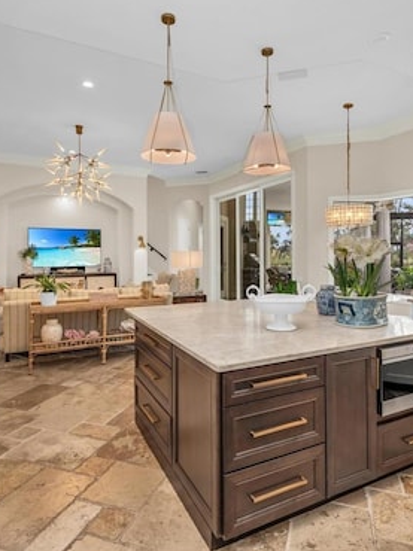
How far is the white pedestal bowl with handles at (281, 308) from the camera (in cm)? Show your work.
Endpoints: (245, 293), (315, 293)
Physical size ≈ 36.9 cm
Size in pixels = 315 - 245 = 70 px
Focal length ≈ 390 px
Depth = focal length × physical size / size in pixels = 390 × 36.9 / 70 = 205.6 cm
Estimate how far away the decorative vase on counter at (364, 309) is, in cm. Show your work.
Endpoints: (335, 313), (387, 311)
Physical size ≈ 29.0 cm
Size in pixels = √((387 - 335)² + (313 - 311)²) = 52 px
Depth = focal length × physical size / size in pixels = 390 × 29.0 / 52 = 217.5 cm
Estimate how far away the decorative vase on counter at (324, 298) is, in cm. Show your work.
Endpoints: (326, 284), (325, 316)
Physical size ≈ 21.0 cm
Size in pixels = √((326 - 325)² + (316 - 284)²) = 32 px
Depth = focal length × physical size / size in pixels = 390 × 21.0 / 32 = 255.9 cm
